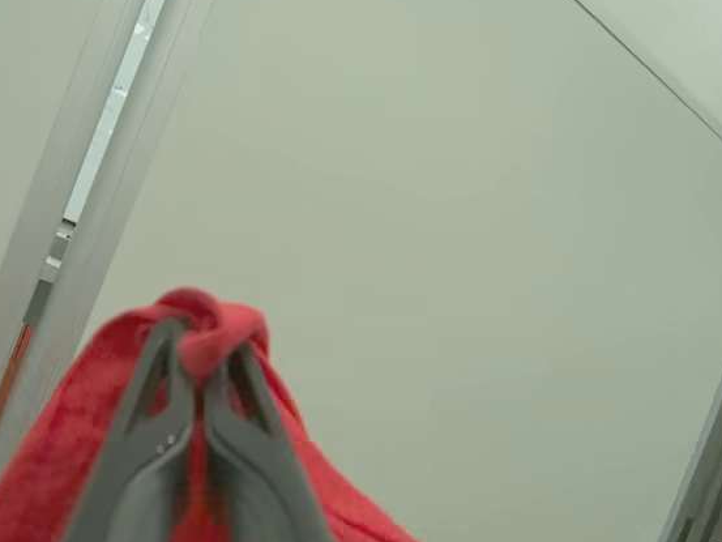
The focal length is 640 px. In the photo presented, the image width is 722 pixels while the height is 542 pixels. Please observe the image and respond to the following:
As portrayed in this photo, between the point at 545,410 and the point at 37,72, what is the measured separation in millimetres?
695

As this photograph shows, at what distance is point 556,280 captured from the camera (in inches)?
32.85

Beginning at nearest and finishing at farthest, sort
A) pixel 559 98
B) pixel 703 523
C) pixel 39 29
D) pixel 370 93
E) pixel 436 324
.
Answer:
pixel 39 29 < pixel 370 93 < pixel 436 324 < pixel 559 98 < pixel 703 523

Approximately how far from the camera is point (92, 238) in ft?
1.580

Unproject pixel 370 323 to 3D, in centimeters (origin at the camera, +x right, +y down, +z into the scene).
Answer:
(0.8, 5.3, 67.0)

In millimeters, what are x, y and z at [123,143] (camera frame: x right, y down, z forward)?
(-187, -105, 492)

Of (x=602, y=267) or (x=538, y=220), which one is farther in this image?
(x=602, y=267)

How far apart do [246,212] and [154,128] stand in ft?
0.362

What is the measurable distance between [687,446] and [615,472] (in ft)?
0.517

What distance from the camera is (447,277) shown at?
2.386 feet

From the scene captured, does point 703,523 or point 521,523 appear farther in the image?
point 703,523

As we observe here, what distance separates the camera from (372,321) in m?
0.671

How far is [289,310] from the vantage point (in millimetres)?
608

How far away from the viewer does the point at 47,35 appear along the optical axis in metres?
0.446

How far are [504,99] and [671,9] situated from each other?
0.934 ft

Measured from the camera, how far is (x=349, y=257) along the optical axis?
0.645 meters

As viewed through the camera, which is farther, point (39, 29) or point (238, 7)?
point (238, 7)

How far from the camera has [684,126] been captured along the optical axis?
937mm

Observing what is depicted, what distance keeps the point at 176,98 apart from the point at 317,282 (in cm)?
21.7

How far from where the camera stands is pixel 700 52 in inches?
36.60

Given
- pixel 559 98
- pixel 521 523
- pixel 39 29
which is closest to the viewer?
pixel 39 29

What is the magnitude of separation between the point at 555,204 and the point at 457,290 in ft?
0.544

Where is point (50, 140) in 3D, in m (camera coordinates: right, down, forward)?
(-0.232, -0.103, 0.453)
